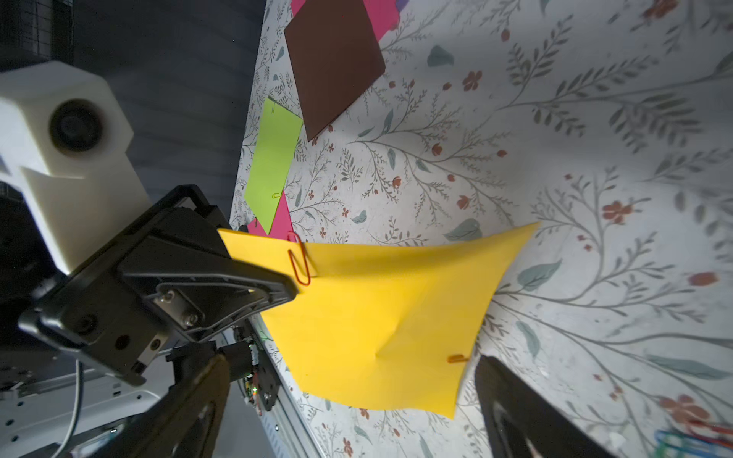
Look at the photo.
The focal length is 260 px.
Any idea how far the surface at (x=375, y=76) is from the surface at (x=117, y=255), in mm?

294 mm.

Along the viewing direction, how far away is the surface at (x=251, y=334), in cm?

52.7 cm.

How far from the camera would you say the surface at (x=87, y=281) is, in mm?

111 mm.

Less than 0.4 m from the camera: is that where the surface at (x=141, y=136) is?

No.

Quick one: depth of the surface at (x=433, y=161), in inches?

9.9 in.

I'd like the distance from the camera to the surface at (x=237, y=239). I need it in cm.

12.4 cm.

